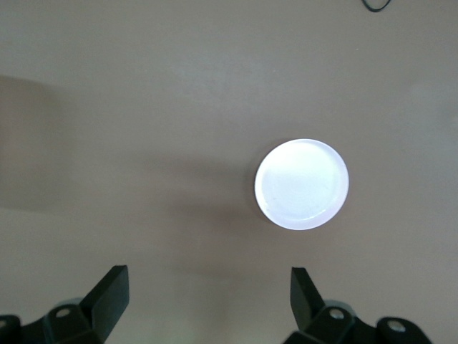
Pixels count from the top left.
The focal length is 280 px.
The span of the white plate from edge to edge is 19.0 centimetres.
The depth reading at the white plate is 56.0 centimetres.
